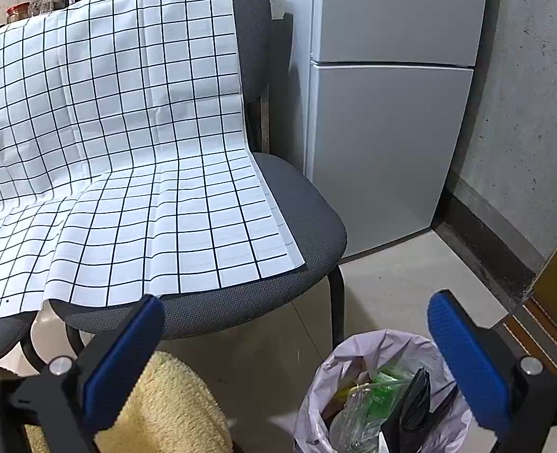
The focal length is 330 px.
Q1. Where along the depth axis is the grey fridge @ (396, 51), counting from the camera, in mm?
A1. About 598 mm

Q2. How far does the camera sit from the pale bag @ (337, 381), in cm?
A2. About 48.0 cm

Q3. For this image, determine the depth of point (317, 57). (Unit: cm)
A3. About 56.3 cm

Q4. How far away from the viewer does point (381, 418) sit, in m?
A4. About 0.516 m

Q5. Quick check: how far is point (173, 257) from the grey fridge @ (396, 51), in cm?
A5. About 60.1 cm

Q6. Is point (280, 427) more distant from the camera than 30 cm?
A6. Yes

